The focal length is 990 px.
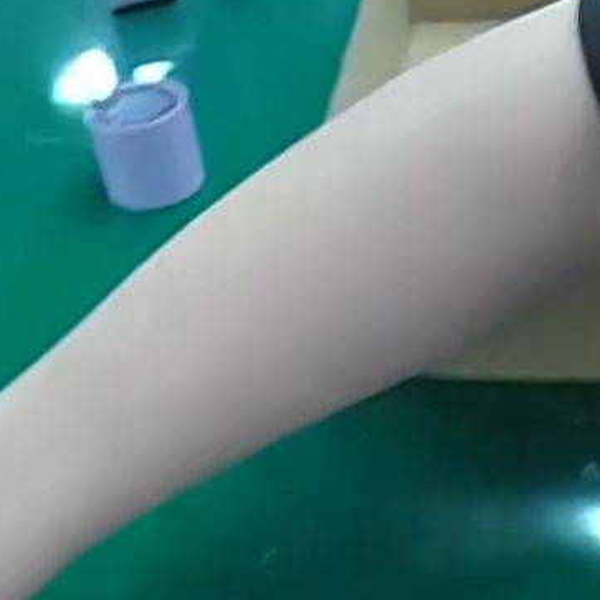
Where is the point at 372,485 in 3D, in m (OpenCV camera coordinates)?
(0.028, 0.069, 0.372)

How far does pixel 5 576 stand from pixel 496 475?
19.5 centimetres

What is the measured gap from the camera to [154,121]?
540 mm

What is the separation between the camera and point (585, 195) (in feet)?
0.875

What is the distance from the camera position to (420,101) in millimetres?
268

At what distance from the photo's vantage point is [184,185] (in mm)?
569

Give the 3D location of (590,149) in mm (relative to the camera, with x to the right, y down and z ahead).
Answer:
(78, -40, 256)

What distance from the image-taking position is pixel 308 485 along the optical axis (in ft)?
1.182

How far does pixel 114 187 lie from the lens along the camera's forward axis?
0.559 meters

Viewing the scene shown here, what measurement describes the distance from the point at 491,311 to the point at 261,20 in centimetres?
68.4

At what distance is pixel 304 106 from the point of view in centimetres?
97.6

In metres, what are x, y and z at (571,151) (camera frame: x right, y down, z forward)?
(0.072, -0.040, 0.257)

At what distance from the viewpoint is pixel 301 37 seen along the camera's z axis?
2.983 feet

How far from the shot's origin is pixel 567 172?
10.31 inches
